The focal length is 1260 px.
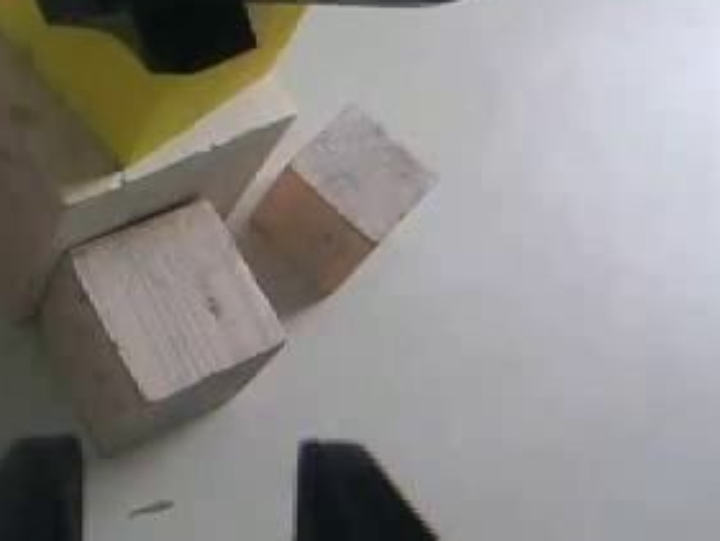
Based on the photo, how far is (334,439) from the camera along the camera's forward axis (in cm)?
41.6

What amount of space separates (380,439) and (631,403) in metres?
0.100

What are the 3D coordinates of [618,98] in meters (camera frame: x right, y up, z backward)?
(0.105, 0.071, -0.535)

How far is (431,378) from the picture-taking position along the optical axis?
442 mm

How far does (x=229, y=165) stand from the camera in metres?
0.371

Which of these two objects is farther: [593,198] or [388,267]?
[593,198]

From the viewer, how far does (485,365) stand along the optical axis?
0.452 meters

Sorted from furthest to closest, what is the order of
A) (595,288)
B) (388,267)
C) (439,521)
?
(595,288) > (388,267) > (439,521)

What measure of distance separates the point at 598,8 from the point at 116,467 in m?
0.300

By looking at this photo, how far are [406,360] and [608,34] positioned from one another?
19.2cm

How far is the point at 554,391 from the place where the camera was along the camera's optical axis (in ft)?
1.506

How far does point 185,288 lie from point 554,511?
0.508ft

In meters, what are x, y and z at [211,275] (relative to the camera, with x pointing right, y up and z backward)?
(-0.043, -0.002, -0.368)

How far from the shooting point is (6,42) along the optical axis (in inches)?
13.24

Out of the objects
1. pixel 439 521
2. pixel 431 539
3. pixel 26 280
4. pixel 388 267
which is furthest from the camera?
pixel 388 267

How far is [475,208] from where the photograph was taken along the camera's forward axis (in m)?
0.482

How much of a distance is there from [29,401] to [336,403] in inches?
4.03

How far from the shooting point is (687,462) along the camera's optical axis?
0.468 meters

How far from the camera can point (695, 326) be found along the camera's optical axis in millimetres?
496

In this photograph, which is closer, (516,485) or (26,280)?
(26,280)

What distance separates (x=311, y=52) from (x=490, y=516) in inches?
7.20

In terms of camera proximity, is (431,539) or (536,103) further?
(536,103)

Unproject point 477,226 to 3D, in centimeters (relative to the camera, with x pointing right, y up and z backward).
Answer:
(4.3, 1.6, -47.8)
